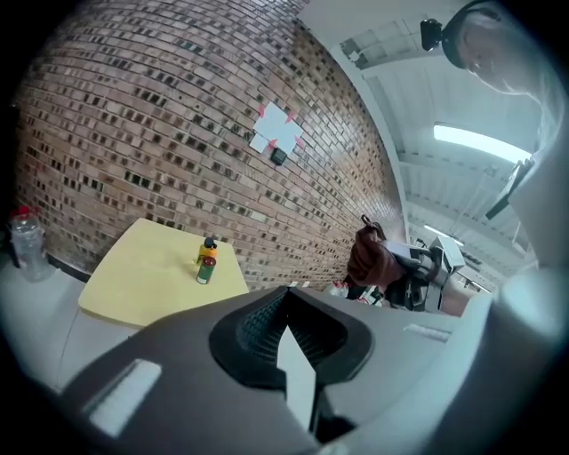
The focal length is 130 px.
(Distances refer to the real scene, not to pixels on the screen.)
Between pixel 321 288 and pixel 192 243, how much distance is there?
1.891 m

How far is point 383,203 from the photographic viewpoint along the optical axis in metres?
1.941

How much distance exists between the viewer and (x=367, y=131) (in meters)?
1.148

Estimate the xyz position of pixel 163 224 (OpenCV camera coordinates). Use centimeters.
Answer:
(-73.5, 0.9, 63.6)

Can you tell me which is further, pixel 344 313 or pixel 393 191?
pixel 393 191

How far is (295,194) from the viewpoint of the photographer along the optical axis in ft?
3.367

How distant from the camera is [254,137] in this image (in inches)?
28.27

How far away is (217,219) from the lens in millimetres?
805

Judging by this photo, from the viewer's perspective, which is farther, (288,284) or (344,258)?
(344,258)

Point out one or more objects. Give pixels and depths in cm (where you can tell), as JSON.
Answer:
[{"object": "table", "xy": [143, 275]}, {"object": "cloth", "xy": [373, 257], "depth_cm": 20.3}, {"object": "bottle", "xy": [209, 250], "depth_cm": 45.9}]

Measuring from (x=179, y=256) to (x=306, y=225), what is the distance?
98.6cm

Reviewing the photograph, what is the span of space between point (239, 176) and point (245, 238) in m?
0.445

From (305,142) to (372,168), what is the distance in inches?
41.47

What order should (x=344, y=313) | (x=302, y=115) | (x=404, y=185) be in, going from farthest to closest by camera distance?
(x=404, y=185) > (x=302, y=115) > (x=344, y=313)

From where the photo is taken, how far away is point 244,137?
69.3 centimetres

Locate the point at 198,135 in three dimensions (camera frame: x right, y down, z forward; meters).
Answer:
(-0.471, -0.470, 0.570)

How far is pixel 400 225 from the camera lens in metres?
3.142

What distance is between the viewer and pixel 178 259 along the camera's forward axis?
49.9 centimetres
